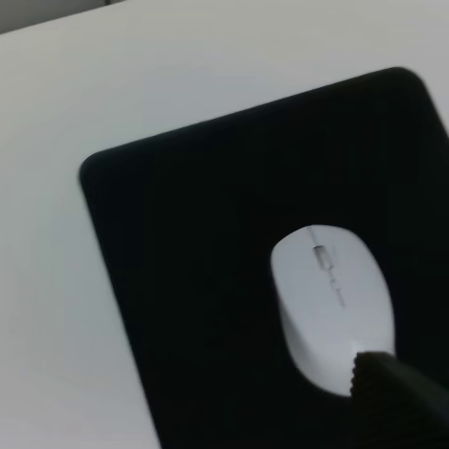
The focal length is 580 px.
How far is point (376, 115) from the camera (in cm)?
35.6
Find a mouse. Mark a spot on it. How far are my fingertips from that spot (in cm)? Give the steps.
Where the fingertips would meet: pixel (164, 374), depth ≈ 12.4 cm
Mouse: pixel (332, 304), depth ≈ 30.7 cm
Ahead = object depth - fingertip depth = 30.7 - 12.4 = 18.3 cm
Right of the fingertips ≈ 9.4 cm
Down from the fingertips ≈ 0.7 cm
Straight-line distance = √(ahead² + right² + down²) = √(18.3² + 9.4² + 0.7²) = 20.6 cm
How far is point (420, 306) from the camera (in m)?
0.335
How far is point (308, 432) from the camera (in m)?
0.321
